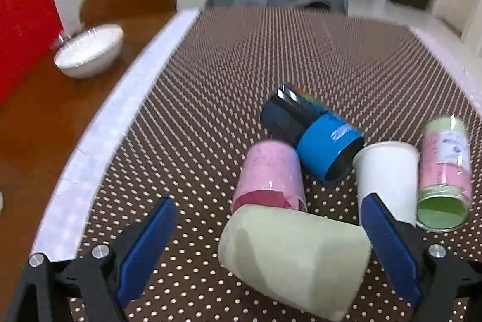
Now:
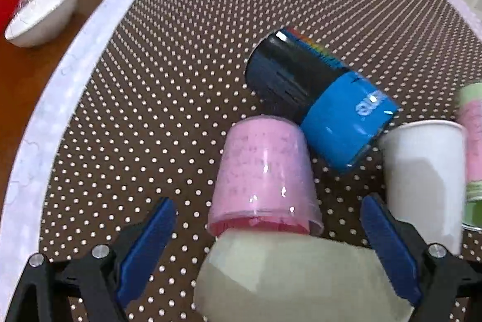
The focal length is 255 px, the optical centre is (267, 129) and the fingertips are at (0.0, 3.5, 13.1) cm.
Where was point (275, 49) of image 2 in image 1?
[280, 99]
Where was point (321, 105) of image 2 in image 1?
[308, 134]
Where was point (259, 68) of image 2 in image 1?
[270, 111]
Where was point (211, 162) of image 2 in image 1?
[233, 174]
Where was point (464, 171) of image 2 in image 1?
[417, 178]
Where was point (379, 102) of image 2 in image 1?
[346, 132]
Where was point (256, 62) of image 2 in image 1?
[268, 108]
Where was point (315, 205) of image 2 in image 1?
[303, 201]
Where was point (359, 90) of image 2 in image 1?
[333, 125]
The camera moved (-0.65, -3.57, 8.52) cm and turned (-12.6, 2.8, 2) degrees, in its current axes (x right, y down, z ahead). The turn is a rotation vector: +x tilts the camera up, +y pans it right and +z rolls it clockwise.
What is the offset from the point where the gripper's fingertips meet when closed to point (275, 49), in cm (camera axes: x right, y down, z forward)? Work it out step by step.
Match in image 1: (280, 99)
Lens distortion: too large to triangulate
Depth by eye ≈ 17.8 cm
Right of the camera = (x - centre x) * depth / focal length = (275 - 267) * 17.8 / 255 = 0.6 cm
Down from the camera = (y - centre y) * depth / focal length = (49 - 129) * 17.8 / 255 = -5.6 cm
From the fingertips = (right, down, depth) - fingertips = (0.6, -5.6, 17.8) - (0.0, 3.5, 13.1) = (0.6, -9.1, 4.7) cm
Would the fingertips close on that exact spot? no
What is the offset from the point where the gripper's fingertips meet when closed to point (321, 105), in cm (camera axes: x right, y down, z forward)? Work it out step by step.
Match in image 1: (308, 134)
Lens distortion: small
With the camera's turn undone = (308, 134) rotated by (12.6, -2.8, -2) degrees = (295, 76)
Disparity in y = 76 - 105 = -29 px
Pixels from centre = 76 - 129 = -53 px
Depth = (focal length * move down - pixels from centre * move ahead) / disparity = (255 * (-3.57) - (-53) * 8.52) / (-29) = (-910.35 - (-451.56)) / (-29) = -458.79 / (-29) = 15.8 cm
Right of the camera = (x - centre x) * depth / focal length = (321 - 267) * 15.8 / 255 = 3.3 cm
Down from the camera = (y - centre y) * depth / focal length = (105 - 129) * 15.8 / 255 = -1.5 cm
From the fingertips = (right, down, depth) - fingertips = (3.3, -1.5, 15.8) - (0.0, 3.5, 13.1) = (3.3, -5.0, 2.7) cm
Would the fingertips close on that exact spot? no
